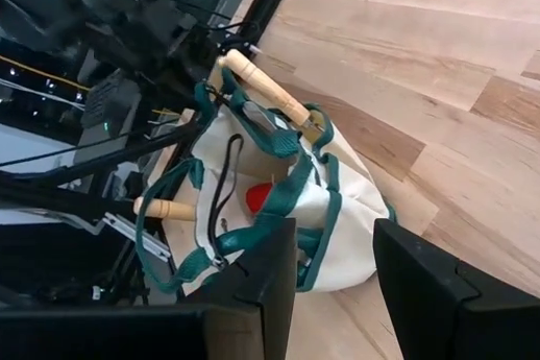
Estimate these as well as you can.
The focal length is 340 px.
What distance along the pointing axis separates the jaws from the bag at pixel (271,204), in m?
0.117
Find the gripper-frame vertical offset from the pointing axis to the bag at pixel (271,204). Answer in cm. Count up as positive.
-4.8
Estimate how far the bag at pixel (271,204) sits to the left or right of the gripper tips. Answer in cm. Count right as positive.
-3.7
